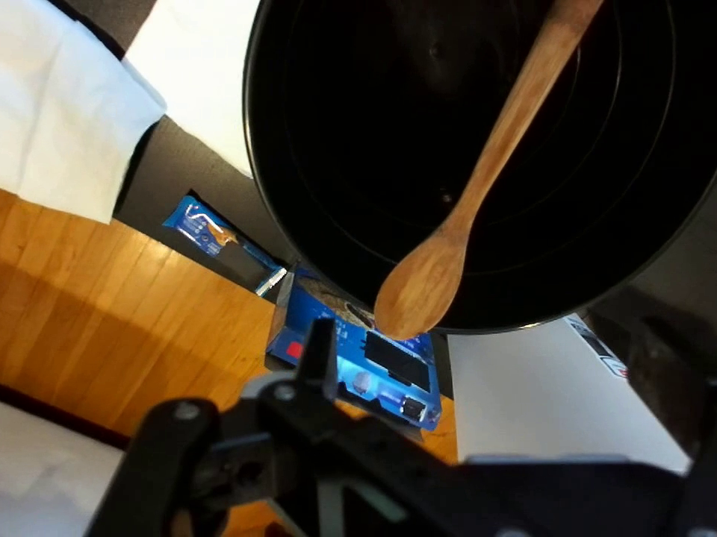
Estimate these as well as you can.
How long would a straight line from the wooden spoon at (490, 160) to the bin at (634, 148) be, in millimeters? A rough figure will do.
151

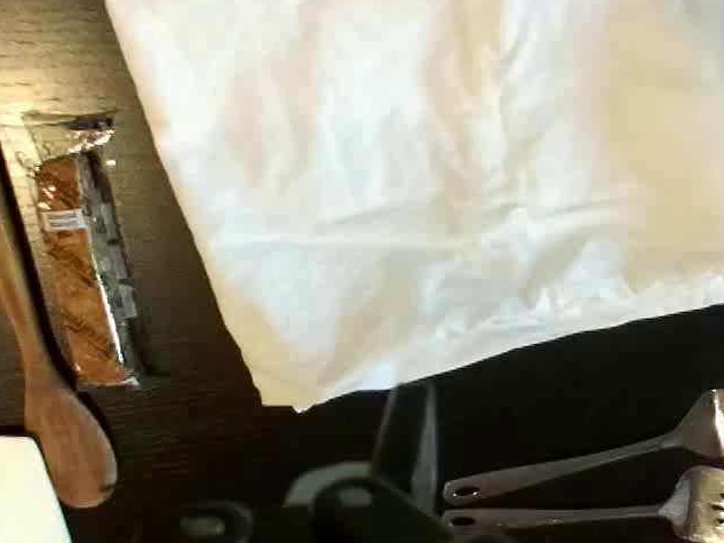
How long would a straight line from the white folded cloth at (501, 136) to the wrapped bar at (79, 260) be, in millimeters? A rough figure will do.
242

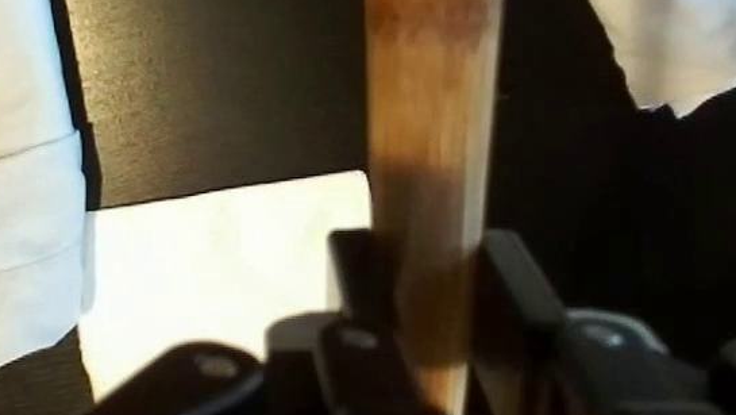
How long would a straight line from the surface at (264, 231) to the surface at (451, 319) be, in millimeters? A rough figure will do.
353

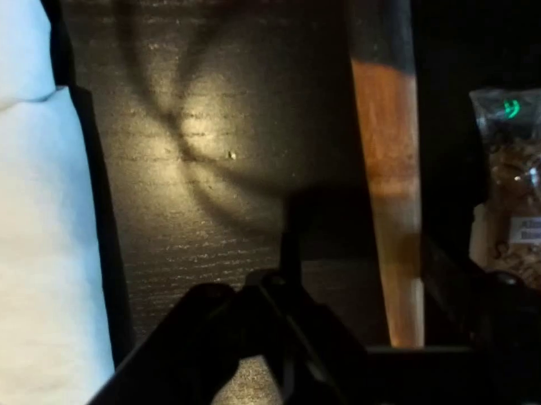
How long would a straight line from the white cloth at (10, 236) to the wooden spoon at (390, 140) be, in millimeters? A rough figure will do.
149

